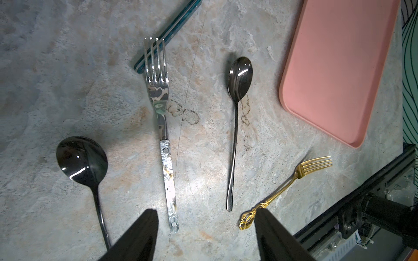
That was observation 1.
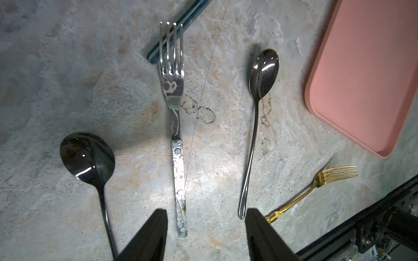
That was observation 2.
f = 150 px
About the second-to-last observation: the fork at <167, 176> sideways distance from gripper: Left by 0.049 m.
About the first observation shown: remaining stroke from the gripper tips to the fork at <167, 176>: 0.075 m.
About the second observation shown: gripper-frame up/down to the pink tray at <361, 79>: Up by 0.050 m.
